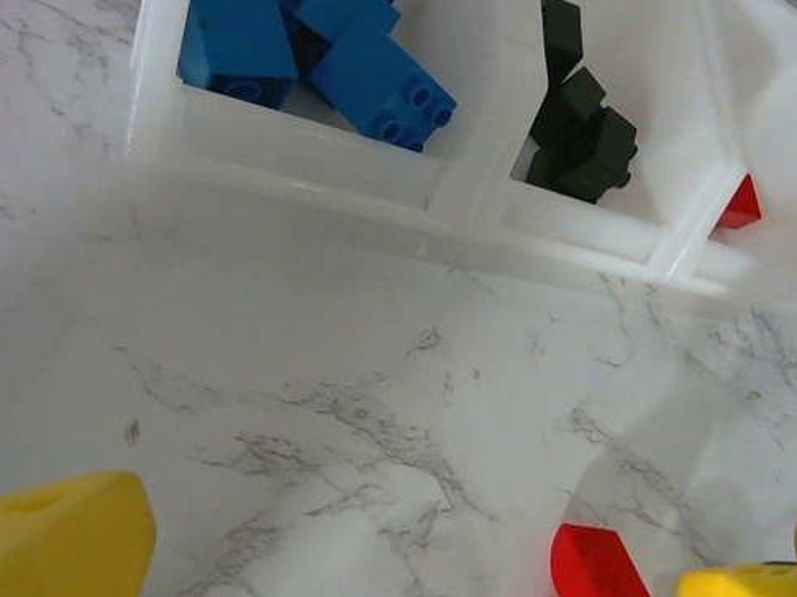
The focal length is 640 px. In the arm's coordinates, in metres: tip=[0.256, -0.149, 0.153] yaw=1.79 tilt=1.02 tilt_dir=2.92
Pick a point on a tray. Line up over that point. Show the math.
Tray: at (437, 207)
Spot straight below the gripper: (218, 528)
Gap right in the image ≈ 0.055 m
Gap up in the image ≈ 0.118 m
Image right, in the arm's axes = (cos(yaw), sin(yaw)) = (cos(1.79), sin(1.79)) = (-0.217, 0.976)
Image up, in the arm's axes = (-sin(yaw), cos(yaw)) = (-0.976, -0.217)
Move = gap right × image right + gap up × image up = 0.055 × (-0.217, 0.976) + 0.118 × (-0.976, -0.217) = (-0.127, 0.028) m
Goal = tip + move = (0.256, -0.149) + (-0.127, 0.028) = (0.129, -0.121) m
Distance to move = √((-0.127)² + 0.028²) = 0.130 m
Lined up before moving (within 0.02 m)? 0.130 ≥ 0.02, so no
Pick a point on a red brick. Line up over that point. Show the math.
Red brick: at (599, 576)
Spot straight below the gripper: (218, 528)
Gap right in the image ≈ 0.144 m
Gap up in the image ≈ -0.015 m
Image right, in the arm's axes = (cos(yaw), sin(yaw)) = (cos(1.79), sin(1.79)) = (-0.217, 0.976)
Image up, in the arm's axes = (-sin(yaw), cos(yaw)) = (-0.976, -0.217)
Move = gap right × image right + gap up × image up = 0.144 × (-0.217, 0.976) + (-0.015) × (-0.976, -0.217) = (-0.017, 0.144) m
Goal = tip + move = (0.256, -0.149) + (-0.017, 0.144) = (0.239, -0.005) m
Distance to move = √((-0.017)² + 0.144²) = 0.145 m
Lined up before moving (within 0.02 m)? 0.145 ≥ 0.02, so no
